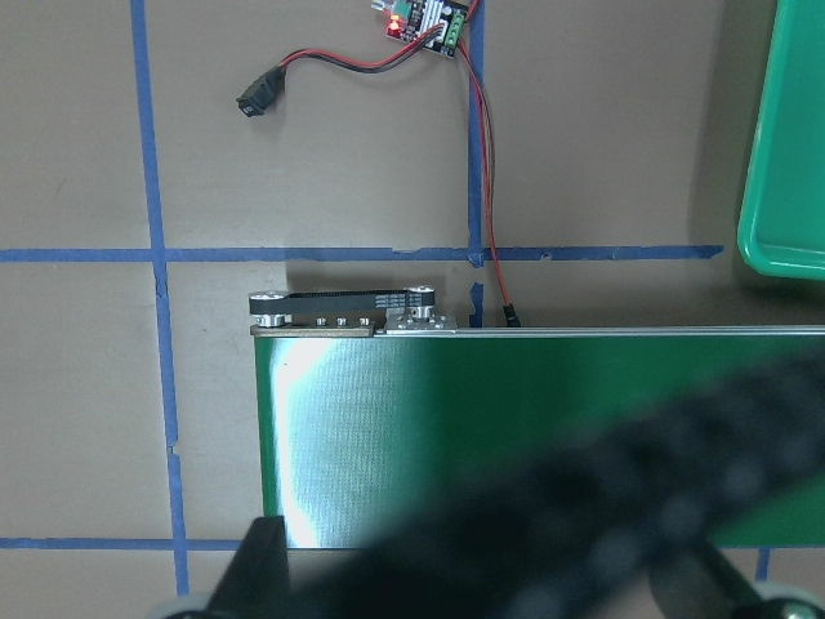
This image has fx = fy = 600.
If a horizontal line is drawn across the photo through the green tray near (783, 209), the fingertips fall below it.
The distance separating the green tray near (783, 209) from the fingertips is 403 mm.
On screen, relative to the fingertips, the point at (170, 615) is lower.
